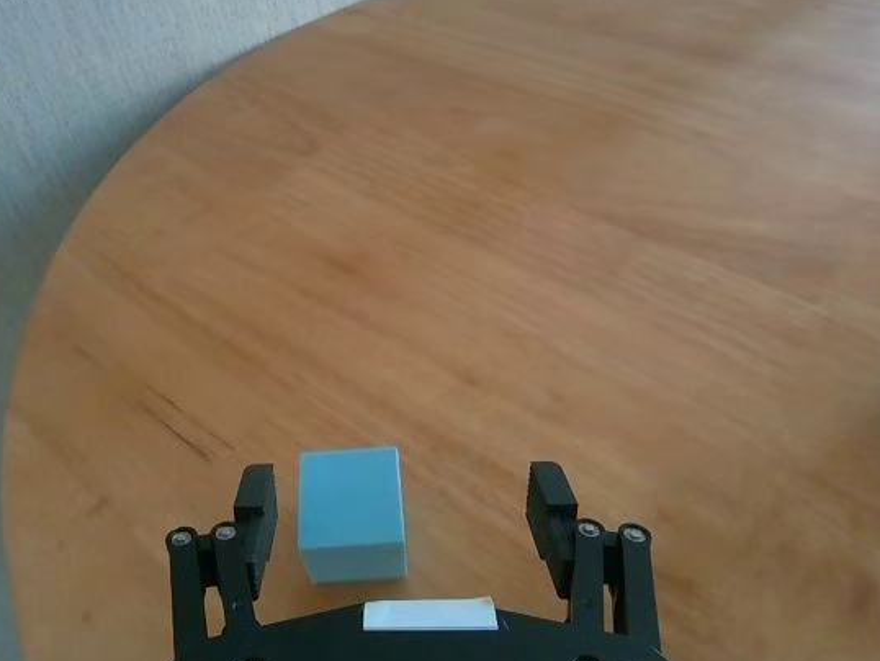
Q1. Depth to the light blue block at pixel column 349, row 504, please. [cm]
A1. 18.4 cm

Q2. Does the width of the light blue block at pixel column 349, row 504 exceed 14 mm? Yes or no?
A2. yes

